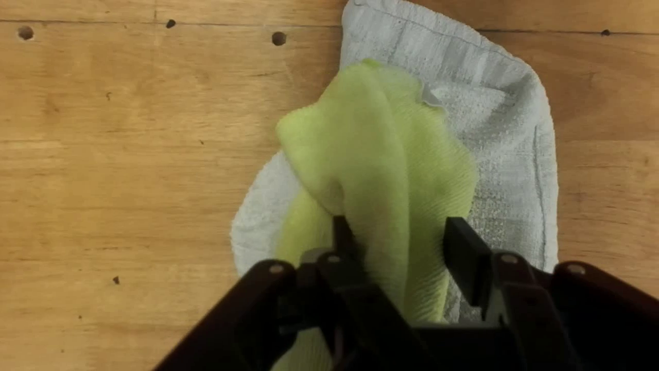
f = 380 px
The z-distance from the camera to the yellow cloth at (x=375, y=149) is six inches.
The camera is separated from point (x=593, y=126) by ten inches.
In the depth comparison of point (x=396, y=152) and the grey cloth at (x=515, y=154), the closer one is point (x=396, y=152).
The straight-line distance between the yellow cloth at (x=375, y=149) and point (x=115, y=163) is seven inches.
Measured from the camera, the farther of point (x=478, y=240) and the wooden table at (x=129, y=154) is the wooden table at (x=129, y=154).
